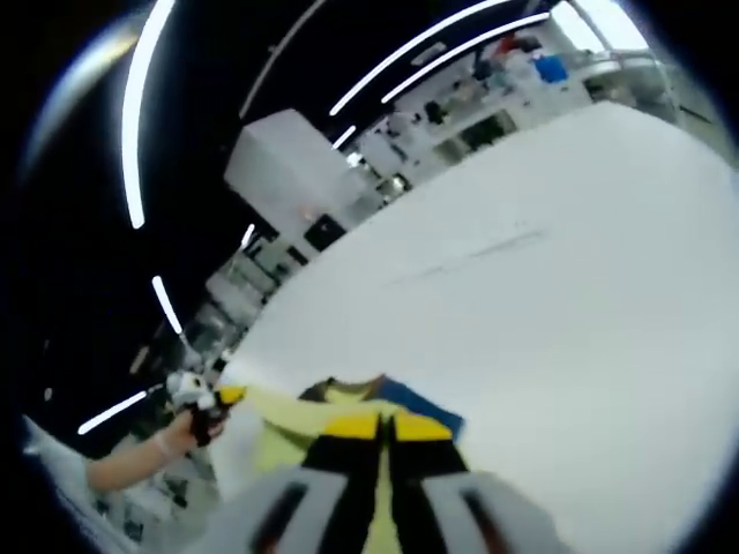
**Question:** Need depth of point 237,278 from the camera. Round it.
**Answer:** 5.3 m.

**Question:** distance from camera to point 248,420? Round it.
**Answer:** 0.5 m.

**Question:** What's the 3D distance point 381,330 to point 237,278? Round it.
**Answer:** 6.1 m.

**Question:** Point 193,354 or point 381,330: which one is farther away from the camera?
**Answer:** Point 193,354.

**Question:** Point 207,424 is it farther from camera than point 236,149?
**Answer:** No.

